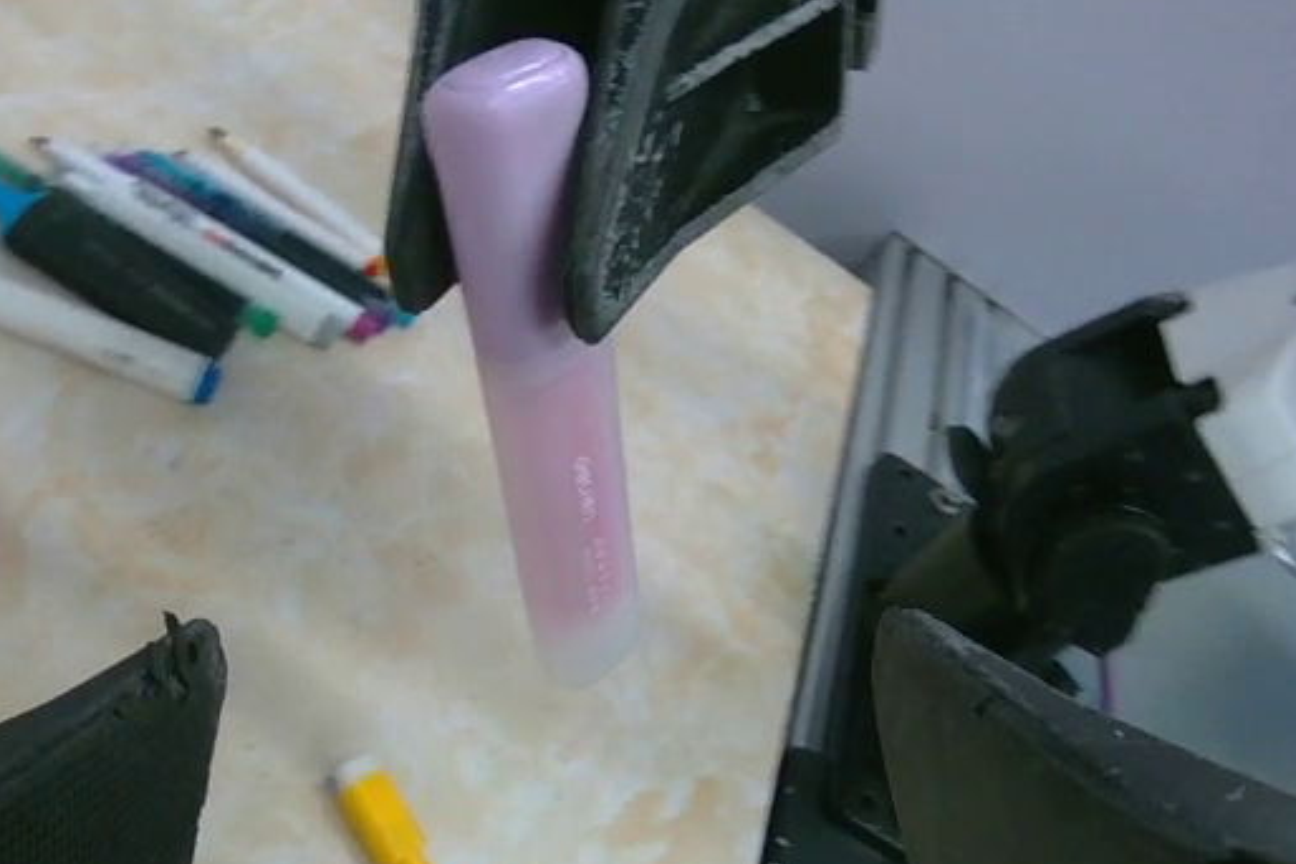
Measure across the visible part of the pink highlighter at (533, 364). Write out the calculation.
Real span ≈ 2.1 cm
Opposite edges: (479, 370), (613, 357)
Span in pixels = √((613 − 479)² + (370 − 357)²) = 135 px
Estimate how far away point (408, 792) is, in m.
0.31
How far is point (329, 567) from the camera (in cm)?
33.9
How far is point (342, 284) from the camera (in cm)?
40.2
